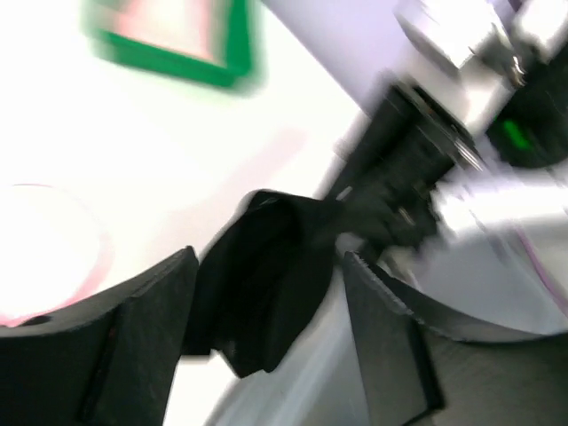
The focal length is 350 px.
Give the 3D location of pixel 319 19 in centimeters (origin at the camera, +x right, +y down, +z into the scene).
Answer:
(7.7, -40.7, 71.6)

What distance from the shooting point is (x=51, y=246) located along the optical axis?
403 millimetres

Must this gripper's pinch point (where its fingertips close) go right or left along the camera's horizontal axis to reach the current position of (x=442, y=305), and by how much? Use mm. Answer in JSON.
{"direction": "right", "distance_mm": 47}

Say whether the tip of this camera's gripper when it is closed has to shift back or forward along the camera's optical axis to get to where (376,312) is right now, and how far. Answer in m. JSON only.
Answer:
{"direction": "back", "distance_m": 0.052}

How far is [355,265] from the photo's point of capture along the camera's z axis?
126 mm

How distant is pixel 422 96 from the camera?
207 mm

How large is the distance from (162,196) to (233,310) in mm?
312

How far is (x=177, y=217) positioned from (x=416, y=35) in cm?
39.0

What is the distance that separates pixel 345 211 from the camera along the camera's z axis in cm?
23.5

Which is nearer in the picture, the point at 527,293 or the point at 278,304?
the point at 278,304

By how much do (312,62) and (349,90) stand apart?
0.327 ft

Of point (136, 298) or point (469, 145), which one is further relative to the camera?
point (469, 145)

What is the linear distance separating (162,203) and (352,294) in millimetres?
404

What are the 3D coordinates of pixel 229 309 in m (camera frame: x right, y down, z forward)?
(-0.033, 0.058, 0.215)

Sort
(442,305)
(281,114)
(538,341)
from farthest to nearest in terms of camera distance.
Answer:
(281,114) > (442,305) > (538,341)

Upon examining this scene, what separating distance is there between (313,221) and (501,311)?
71.1 centimetres

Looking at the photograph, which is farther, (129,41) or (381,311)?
(129,41)

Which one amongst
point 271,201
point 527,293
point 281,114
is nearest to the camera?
point 271,201

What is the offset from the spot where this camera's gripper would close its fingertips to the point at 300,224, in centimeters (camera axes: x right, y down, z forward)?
(1.6, -1.2, 5.8)

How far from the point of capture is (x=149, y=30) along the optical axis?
547 mm

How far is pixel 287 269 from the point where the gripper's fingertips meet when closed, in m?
0.084

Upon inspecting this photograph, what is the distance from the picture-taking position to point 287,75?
2.221ft

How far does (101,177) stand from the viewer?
0.455m

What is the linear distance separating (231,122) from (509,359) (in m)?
0.572

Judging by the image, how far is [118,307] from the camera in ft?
0.276

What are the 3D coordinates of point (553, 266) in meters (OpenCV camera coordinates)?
(0.639, 0.121, 0.811)

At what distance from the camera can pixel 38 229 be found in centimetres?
40.3
